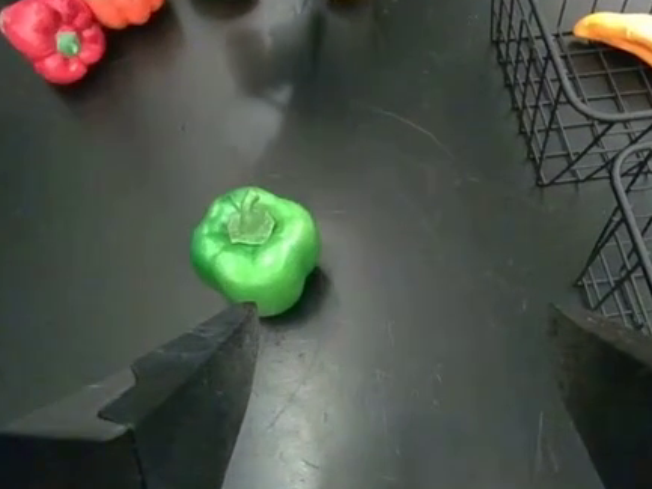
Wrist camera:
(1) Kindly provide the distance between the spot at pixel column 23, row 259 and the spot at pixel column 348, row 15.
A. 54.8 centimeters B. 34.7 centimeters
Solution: B
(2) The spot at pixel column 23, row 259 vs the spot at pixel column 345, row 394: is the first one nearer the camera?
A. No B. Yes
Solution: A
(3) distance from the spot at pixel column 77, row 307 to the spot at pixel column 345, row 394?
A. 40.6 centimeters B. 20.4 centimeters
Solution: B
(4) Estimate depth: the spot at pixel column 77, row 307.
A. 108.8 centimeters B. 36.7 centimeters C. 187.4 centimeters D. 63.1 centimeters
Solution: B
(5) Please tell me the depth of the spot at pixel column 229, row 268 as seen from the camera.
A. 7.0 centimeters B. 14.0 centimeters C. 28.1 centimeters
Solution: C
